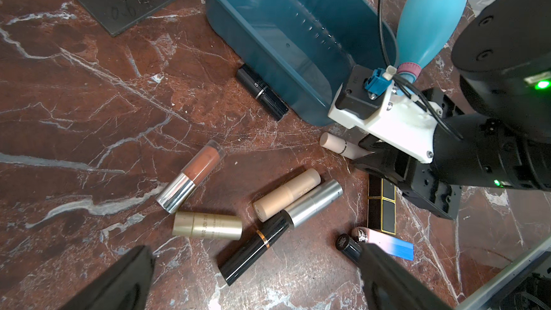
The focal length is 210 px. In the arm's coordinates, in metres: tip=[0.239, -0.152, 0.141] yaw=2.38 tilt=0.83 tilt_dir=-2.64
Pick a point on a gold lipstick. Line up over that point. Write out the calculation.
Gold lipstick: at (207, 225)
Spot straight below the gripper: (215, 230)
Error right in the picture ≈ -0.008 m
Error up in the picture ≈ 0.005 m
Picture right, in the arm's axes = (cos(yaw), sin(yaw)) = (cos(2.38), sin(2.38)) = (-0.724, 0.690)
Picture up, in the arm's axes = (-sin(yaw), cos(yaw)) = (-0.690, -0.724)
Move = error right × picture right + error up × picture up = -0.008 × (-0.724, 0.690) + 0.005 × (-0.690, -0.724) = (0.002, -0.009) m
New position = tip + move = (0.239, -0.152) + (0.002, -0.009) = (0.241, -0.161) m
Distance to move = √(0.002² + (-0.009)²) = 0.009 m
Already lined up (within 0.02 m)? 0.009 < 0.02, so yes
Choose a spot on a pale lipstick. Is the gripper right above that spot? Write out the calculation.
Pale lipstick: at (341, 144)
Spot straight below the gripper: (215, 230)
Error right in the picture ≈ 0.158 m
Error up in the picture ≈ 0.092 m
Picture right, in the arm's axes = (cos(yaw), sin(yaw)) = (cos(2.38), sin(2.38)) = (-0.724, 0.690)
Picture up, in the arm's axes = (-sin(yaw), cos(yaw)) = (-0.690, -0.724)
Move = error right × picture right + error up × picture up = 0.158 × (-0.724, 0.690) + 0.092 × (-0.690, -0.724) = (-0.178, 0.042) m
New position = tip + move = (0.239, -0.152) + (-0.178, 0.042) = (0.061, -0.110) m
Distance to move = √((-0.178)² + 0.042²) = 0.183 m
Lined up (within 0.02 m)? 0.183 ≥ 0.02, so no
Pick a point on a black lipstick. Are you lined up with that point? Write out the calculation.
Black lipstick: at (262, 92)
Spot straight below the gripper: (215, 230)
Error right in the picture ≈ 0.048 m
Error up in the picture ≈ 0.142 m
Picture right, in the arm's axes = (cos(yaw), sin(yaw)) = (cos(2.38), sin(2.38)) = (-0.724, 0.690)
Picture up, in the arm's axes = (-sin(yaw), cos(yaw)) = (-0.690, -0.724)
Move = error right × picture right + error up × picture up = 0.048 × (-0.724, 0.690) + 0.142 × (-0.690, -0.724) = (-0.133, -0.070) m
New position = tip + move = (0.239, -0.152) + (-0.133, -0.070) = (0.106, -0.222) m
Distance to move = √((-0.133)² + (-0.070)²) = 0.150 m
Lined up (within 0.02 m)? 0.150 ≥ 0.02, so no
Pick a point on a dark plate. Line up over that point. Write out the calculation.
Dark plate: at (123, 2)
Spot straight below the gripper: (215, 230)
Error right in the picture ≈ -0.116 m
Error up in the picture ≈ 0.228 m
Picture right, in the arm's axes = (cos(yaw), sin(yaw)) = (cos(2.38), sin(2.38)) = (-0.724, 0.690)
Picture up, in the arm's axes = (-sin(yaw), cos(yaw)) = (-0.690, -0.724)
Move = error right × picture right + error up × picture up = -0.116 × (-0.724, 0.690) + 0.228 × (-0.690, -0.724) = (-0.073, -0.245) m
New position = tip + move = (0.239, -0.152) + (-0.073, -0.245) = (0.166, -0.397) m
Distance to move = √((-0.073)² + (-0.245)²) = 0.256 m
Already lined up (within 0.02 m)? 0.256 ≥ 0.02, so no
